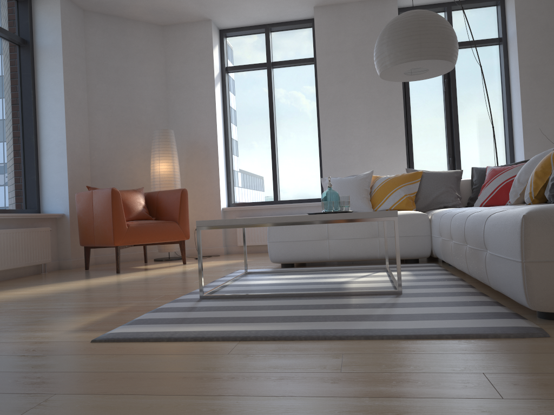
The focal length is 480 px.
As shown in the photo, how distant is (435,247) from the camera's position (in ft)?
12.1

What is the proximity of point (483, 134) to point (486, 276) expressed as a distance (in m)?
4.24

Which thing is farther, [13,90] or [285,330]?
[13,90]

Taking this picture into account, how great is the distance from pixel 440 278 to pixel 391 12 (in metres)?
3.92

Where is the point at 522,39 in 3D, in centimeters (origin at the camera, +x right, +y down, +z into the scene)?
(281, -192, 548)

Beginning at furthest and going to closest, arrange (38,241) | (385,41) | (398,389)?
(38,241) > (385,41) > (398,389)

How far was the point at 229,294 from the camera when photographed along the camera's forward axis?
109 inches

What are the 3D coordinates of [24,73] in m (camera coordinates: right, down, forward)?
(-2.73, -1.45, 5.19)

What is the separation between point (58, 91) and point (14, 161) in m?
0.88

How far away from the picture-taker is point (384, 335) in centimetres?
167

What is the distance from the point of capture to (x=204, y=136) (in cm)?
610

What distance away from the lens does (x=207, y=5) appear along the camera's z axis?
5.70 metres

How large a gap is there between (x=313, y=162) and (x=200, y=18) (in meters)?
2.32

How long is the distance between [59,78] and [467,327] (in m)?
4.96

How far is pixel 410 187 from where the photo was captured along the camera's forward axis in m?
4.52

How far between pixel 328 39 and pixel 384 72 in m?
2.56

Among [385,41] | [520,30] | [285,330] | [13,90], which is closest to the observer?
[285,330]

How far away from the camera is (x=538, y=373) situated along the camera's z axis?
1.25 meters

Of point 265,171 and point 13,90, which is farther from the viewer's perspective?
point 265,171

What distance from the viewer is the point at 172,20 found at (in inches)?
239

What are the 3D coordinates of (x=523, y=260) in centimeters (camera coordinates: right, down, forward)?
(89, 19, 173)

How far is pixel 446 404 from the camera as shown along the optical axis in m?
1.08

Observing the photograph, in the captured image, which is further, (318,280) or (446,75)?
(446,75)
